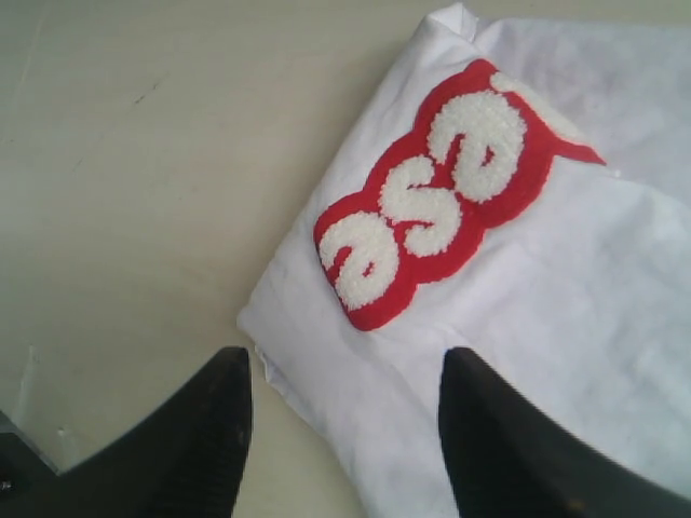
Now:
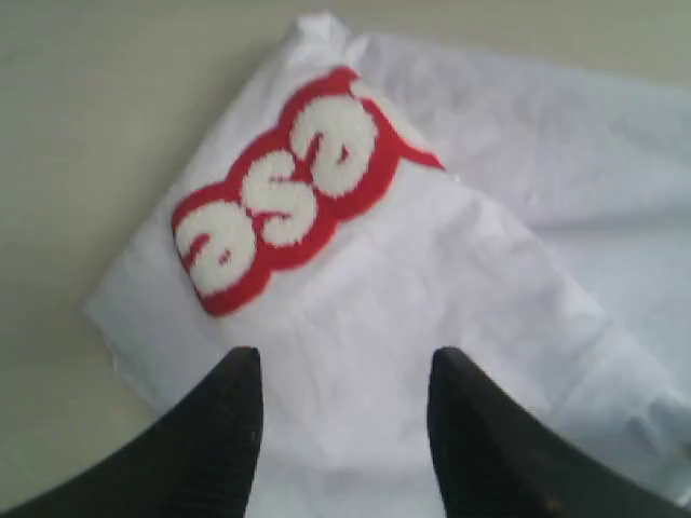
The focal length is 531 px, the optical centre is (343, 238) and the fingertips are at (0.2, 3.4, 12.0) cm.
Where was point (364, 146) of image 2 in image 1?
[511, 144]
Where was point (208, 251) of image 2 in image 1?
[352, 264]
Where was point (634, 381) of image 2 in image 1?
out of view
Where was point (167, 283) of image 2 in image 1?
[314, 296]
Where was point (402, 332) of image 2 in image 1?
[565, 351]
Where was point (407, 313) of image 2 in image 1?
[570, 329]
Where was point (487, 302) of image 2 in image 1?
[669, 317]
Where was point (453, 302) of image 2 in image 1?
[626, 317]
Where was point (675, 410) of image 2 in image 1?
out of view
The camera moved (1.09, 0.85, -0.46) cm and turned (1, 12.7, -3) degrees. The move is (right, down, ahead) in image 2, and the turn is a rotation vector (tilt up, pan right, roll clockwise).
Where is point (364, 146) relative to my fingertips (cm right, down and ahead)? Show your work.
Same point in image 1: (511, 144)
Lens distortion: small
Without the rotation = (511, 144) rotated by (-1, -12.7, 3) degrees = (392, 163)
Shift in x = 392 - 364 = 28 px
Pixels from centre = 392 - 343 = 49 px
Depth = (focal length * move right - pixels from centre * move ahead) / shift = (531 * 1.09 - 49 * (-0.46)) / 28 = (578.79 - (-22.54)) / 28 = 601.33 / 28 = 21.5 cm
Right of the camera = (x - centre x) * depth / focal length = (364 - 343) * 21.5 / 531 = 0.9 cm
Down from the camera = (y - centre y) * depth / focal length = (146 - 238) * 21.5 / 531 = -3.7 cm
Offset = (right, down, depth) - fingertips = (0.9, -3.7, 21.5) - (0.2, 3.4, 12.0) = (0.7, -7.1, 9.5) cm
If I closed now, would that point be between the fingertips? no
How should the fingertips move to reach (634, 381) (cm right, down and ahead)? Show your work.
Same point in image 1: out of view, so can't triangulate
Depth ~ 20.0 cm
Right of the camera ~ 10.8 cm
Down from the camera ~ 5.3 cm
Offset = (right, down, depth) - fingertips = (10.8, 5.3, 20.0) - (0.2, 3.4, 12.0) = (10.6, 1.9, 8.0) cm
If I closed now, would that point be between the fingertips? no
